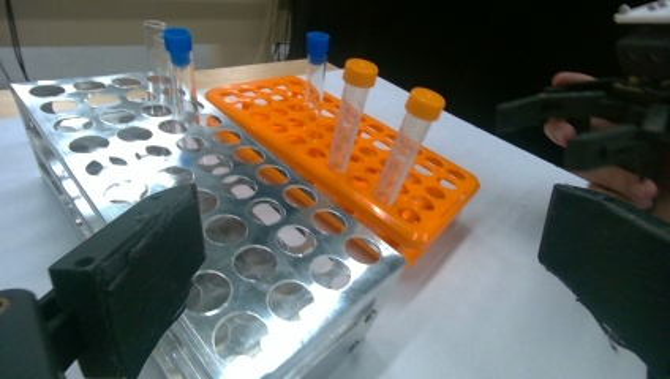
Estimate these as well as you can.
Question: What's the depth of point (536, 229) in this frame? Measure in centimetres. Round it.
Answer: 35 centimetres

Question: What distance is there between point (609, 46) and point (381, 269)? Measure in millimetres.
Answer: 1010 millimetres

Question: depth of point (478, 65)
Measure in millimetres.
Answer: 1069 millimetres

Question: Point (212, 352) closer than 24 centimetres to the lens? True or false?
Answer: true

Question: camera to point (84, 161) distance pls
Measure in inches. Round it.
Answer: 7 inches

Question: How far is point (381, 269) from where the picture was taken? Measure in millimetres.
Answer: 162 millimetres

